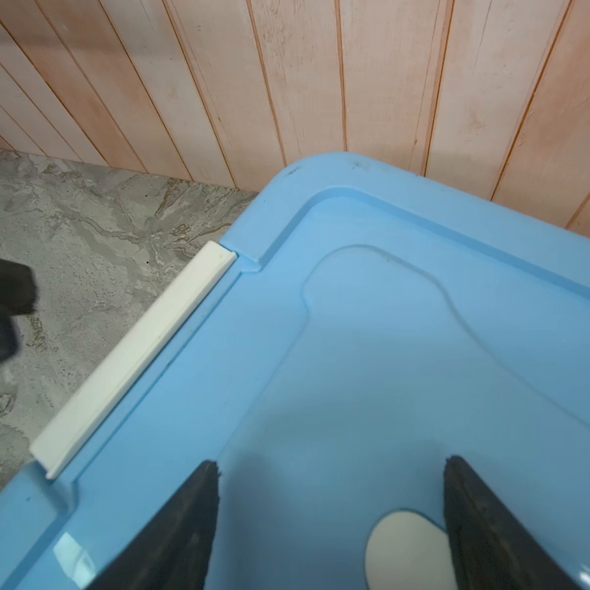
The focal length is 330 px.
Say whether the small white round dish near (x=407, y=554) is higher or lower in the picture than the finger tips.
The small white round dish near (x=407, y=554) is lower in the picture.
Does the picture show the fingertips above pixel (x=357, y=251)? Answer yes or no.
No.
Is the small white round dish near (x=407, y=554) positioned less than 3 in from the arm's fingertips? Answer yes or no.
Yes.
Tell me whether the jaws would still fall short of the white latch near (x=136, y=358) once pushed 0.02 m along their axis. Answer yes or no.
Yes.
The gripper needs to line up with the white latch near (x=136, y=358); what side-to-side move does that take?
Looks like 70 mm left.
